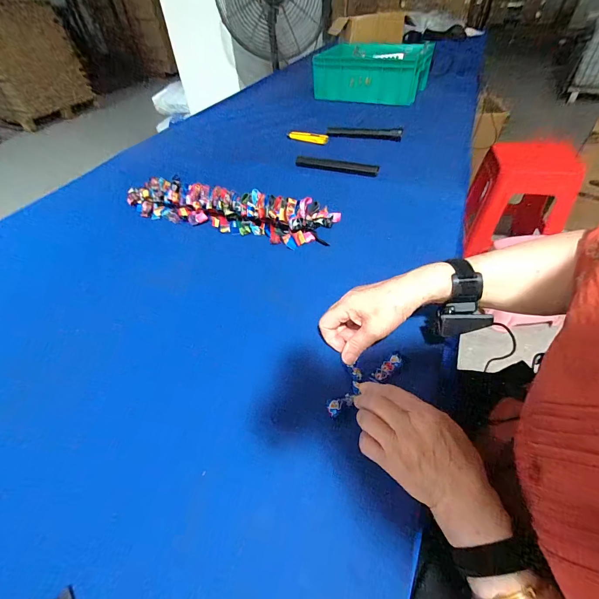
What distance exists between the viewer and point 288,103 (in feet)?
4.267

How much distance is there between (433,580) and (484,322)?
318 millimetres

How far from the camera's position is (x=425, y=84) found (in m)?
1.323

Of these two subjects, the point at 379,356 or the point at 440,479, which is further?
the point at 379,356

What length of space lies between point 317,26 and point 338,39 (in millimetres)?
243

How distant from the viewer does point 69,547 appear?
1.256 feet

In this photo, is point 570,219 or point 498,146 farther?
point 570,219

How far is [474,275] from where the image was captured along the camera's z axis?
37.5 centimetres

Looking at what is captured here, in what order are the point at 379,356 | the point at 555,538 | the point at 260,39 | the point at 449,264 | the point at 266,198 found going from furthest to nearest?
the point at 260,39
the point at 266,198
the point at 379,356
the point at 449,264
the point at 555,538

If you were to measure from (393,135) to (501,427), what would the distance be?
87.9cm

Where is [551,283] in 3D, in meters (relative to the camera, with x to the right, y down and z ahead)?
(0.281, -0.018, 0.356)

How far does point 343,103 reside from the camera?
1282mm

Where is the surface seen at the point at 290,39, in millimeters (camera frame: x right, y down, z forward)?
(-49, -1353, 1661)

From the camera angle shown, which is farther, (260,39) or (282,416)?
(260,39)

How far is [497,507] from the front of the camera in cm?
29.0

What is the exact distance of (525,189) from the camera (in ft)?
4.539

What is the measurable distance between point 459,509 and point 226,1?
2016 mm

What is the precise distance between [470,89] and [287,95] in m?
0.793

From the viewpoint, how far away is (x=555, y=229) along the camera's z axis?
1.718 m

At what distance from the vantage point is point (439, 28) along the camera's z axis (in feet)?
7.026

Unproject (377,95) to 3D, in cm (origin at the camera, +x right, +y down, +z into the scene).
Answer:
(29.9, -78.5, 122.4)

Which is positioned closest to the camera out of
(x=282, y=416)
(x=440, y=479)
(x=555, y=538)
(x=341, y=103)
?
(x=555, y=538)

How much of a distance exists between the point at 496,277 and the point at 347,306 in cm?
17.6
